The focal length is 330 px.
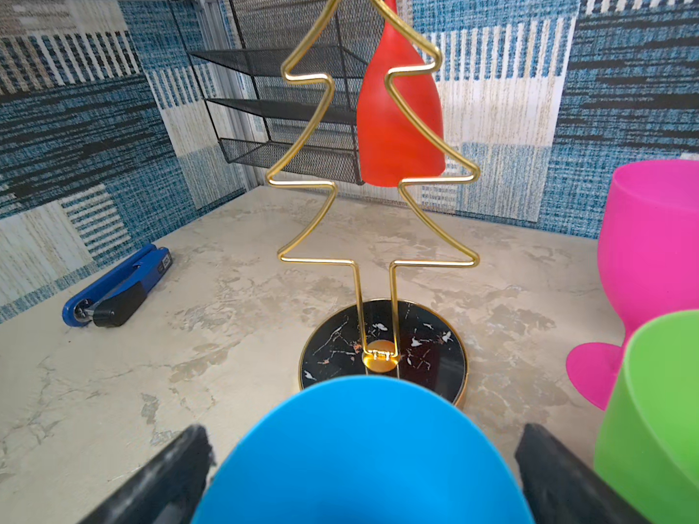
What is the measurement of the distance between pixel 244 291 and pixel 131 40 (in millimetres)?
481

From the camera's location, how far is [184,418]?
1.002ft

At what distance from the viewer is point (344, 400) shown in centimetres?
10.8

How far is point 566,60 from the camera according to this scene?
405 mm

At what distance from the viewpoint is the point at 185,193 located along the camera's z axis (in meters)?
0.718

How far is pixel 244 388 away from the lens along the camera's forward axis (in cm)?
32.2

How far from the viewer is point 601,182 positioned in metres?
0.442

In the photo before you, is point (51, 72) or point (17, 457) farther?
point (51, 72)

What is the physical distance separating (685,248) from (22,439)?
528 mm

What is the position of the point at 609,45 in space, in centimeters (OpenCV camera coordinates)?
(31.0, -24.1, 37.5)

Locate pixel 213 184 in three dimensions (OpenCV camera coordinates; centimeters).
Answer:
(-31.0, -16.7, 76.7)

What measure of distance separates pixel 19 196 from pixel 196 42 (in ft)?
1.331

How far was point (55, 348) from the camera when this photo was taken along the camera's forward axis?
409mm

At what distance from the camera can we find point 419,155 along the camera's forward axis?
0.285 meters

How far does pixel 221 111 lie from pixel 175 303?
476 millimetres

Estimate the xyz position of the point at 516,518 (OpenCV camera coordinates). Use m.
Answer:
(0.040, 0.057, 0.076)

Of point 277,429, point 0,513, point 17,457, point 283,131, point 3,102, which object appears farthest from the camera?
point 283,131

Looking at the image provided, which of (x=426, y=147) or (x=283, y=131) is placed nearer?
(x=426, y=147)

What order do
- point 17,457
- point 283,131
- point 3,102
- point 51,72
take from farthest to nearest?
point 283,131 → point 51,72 → point 3,102 → point 17,457

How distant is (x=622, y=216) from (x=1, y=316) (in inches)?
30.75

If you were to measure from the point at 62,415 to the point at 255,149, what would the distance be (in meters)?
0.528

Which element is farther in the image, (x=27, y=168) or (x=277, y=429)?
(x=27, y=168)

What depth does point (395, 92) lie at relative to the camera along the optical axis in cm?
19.2
